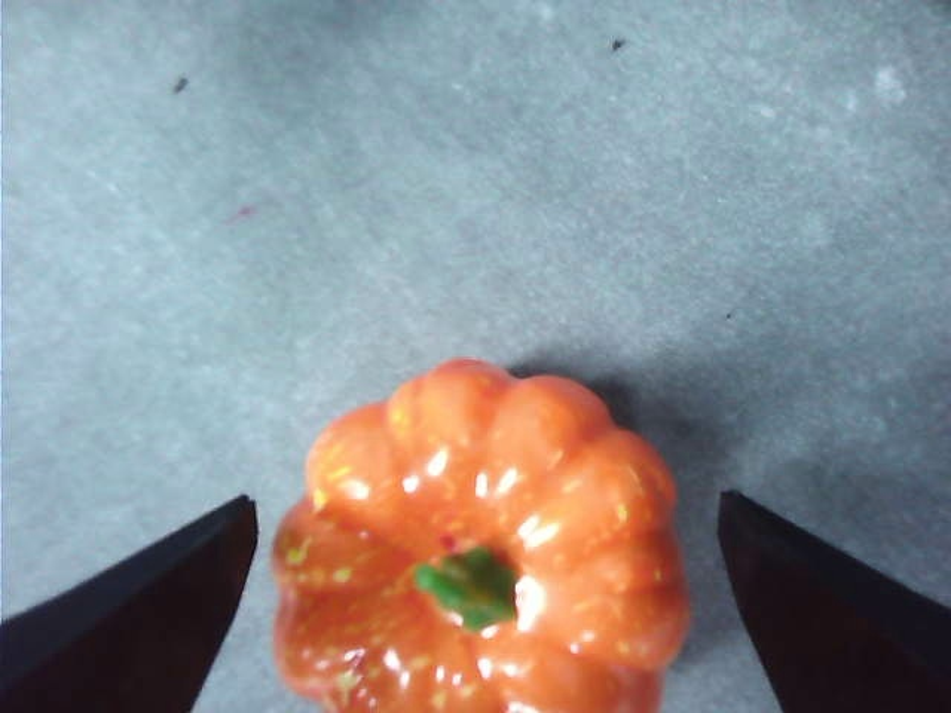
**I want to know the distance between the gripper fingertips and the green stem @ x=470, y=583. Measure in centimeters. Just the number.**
1.7

